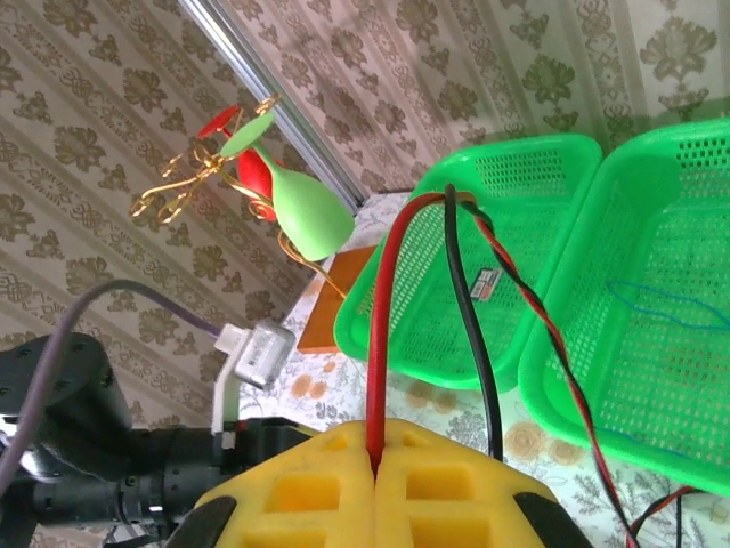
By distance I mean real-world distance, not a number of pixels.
1. dist the point at <570, 170> to the point at <641, 521>?
Somewhere around 0.415 meters.
2. dist the point at <278, 505> to the point at <176, 440>?
Somewhere around 0.238 meters.
3. dist the point at <517, 460> to the point at <502, 153>?
Somewhere around 0.414 meters.
4. Depth reading at the point at <176, 440>?
The depth is 0.271 meters.
